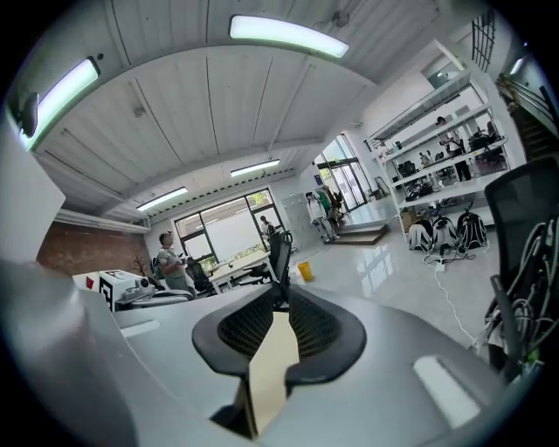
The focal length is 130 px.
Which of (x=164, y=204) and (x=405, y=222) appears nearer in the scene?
(x=405, y=222)

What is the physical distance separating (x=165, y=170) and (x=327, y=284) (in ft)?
11.258

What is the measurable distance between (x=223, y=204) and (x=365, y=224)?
4344 mm

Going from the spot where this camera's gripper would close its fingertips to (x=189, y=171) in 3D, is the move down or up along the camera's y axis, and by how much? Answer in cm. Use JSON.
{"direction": "up", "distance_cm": 97.5}

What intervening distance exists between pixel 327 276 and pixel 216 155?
3.017 meters

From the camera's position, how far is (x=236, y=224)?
14.206ft

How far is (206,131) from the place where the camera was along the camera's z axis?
1.617 metres

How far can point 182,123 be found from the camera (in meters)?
1.256

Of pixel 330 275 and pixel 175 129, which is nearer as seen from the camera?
pixel 175 129

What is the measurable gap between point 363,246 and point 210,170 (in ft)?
12.274

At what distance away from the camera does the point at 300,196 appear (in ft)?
14.165

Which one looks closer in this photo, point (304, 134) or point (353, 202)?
point (304, 134)

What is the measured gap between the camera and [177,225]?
12.168 feet

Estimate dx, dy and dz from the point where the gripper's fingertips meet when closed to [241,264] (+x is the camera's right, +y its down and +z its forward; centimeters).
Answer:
(-68.8, 67.6, 199.8)

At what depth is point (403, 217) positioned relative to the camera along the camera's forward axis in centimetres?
168.3

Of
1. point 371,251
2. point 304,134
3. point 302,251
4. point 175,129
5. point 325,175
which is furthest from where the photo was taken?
point 325,175

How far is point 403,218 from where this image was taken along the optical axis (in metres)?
1.699

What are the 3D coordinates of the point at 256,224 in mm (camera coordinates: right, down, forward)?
(-915, 141, 4490)

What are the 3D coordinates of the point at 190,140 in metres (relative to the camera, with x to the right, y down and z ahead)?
(-1.428, -1.238, 1.624)

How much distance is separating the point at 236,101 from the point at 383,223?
359.1cm

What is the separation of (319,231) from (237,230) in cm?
273.1

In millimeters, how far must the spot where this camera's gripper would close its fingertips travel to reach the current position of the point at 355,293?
1768

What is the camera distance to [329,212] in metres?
4.595

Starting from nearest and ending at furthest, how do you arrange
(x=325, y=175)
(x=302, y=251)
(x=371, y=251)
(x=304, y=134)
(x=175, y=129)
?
(x=175, y=129) < (x=371, y=251) < (x=304, y=134) < (x=302, y=251) < (x=325, y=175)

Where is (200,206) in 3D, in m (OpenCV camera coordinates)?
(-2.643, -0.457, 3.830)

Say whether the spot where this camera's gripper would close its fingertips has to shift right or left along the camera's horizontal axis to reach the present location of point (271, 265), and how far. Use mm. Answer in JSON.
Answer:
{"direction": "left", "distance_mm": 189}

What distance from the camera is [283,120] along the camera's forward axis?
2.088 meters
